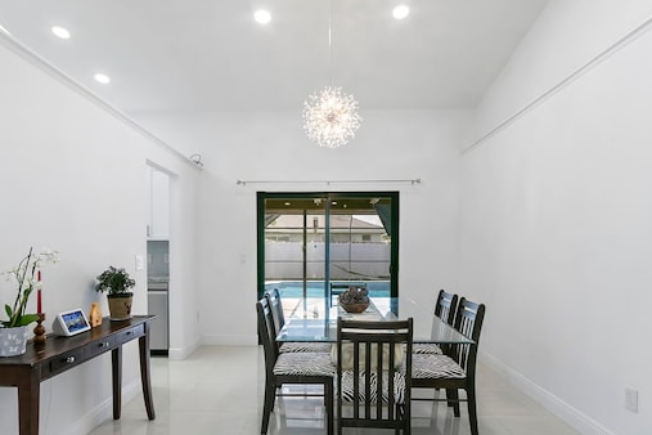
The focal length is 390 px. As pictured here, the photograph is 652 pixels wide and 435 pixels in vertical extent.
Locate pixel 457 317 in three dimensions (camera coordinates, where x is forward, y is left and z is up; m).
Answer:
(3.09, -1.04, -0.80)

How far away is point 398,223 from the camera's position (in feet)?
17.2

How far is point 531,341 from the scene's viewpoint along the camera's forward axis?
344 centimetres

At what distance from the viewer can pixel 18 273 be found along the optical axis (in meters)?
2.00

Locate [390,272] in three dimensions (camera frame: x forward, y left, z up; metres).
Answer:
(5.32, -0.88, -0.75)

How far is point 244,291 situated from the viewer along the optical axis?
5211 mm

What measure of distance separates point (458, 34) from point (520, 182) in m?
1.58

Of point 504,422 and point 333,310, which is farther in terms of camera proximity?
point 333,310

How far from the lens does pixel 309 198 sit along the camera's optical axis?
5381 mm

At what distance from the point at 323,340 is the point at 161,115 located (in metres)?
4.18

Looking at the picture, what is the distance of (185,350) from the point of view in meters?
4.60

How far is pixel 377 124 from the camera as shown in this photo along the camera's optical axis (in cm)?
527

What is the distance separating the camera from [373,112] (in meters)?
5.27

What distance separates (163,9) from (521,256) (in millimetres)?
3977

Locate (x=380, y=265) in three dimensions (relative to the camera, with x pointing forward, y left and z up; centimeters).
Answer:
(538, -74, -67)

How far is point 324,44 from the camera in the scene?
4133 millimetres

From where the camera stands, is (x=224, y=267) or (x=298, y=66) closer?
(x=298, y=66)

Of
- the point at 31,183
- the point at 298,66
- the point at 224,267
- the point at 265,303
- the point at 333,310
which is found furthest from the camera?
the point at 224,267

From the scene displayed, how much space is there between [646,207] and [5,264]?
3.57 m

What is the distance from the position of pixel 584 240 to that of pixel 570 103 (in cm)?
107

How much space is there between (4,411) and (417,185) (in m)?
4.55

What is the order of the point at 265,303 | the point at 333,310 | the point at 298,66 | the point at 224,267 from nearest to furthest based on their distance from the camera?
1. the point at 265,303
2. the point at 333,310
3. the point at 298,66
4. the point at 224,267
